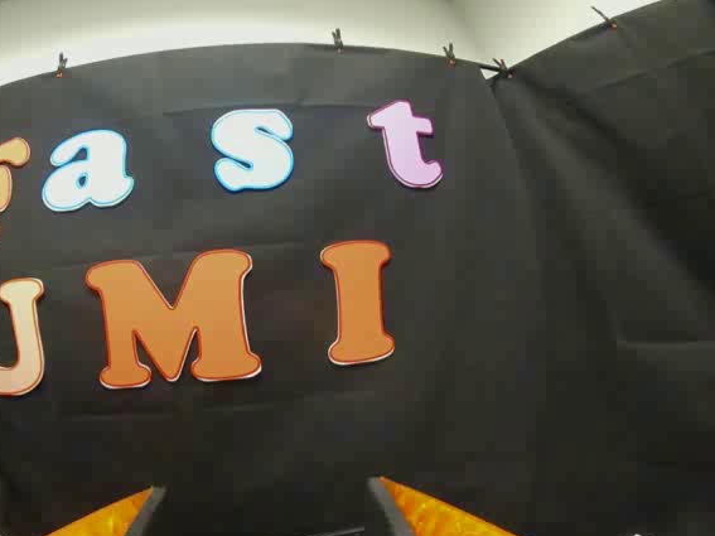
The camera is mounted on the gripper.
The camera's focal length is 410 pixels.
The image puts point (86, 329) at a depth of 72.9cm.
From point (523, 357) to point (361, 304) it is 53.9cm.
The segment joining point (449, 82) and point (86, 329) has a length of 132.6cm.
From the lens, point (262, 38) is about 99.5cm away.
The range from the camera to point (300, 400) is 87.8cm.
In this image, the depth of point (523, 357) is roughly 109.1cm.
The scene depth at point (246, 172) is 90.0cm.
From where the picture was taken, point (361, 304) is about 95.3cm away.
